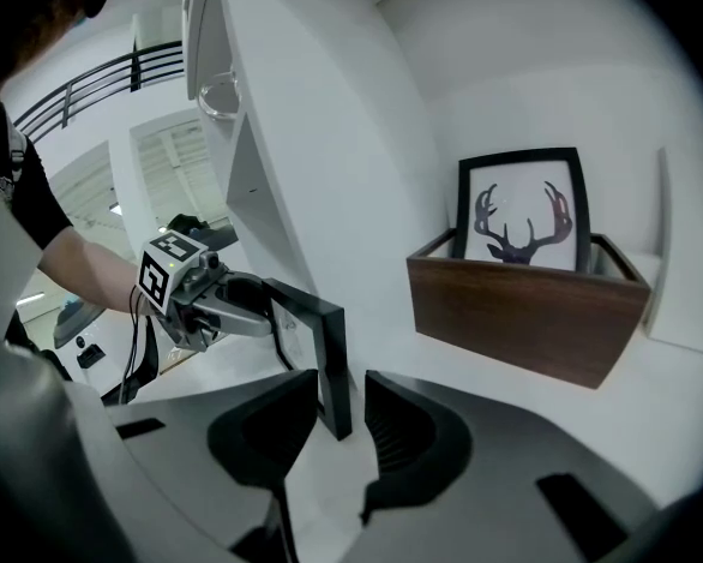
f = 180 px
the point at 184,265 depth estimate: 166 mm.
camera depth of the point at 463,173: 202 mm.
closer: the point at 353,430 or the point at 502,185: The point at 353,430.
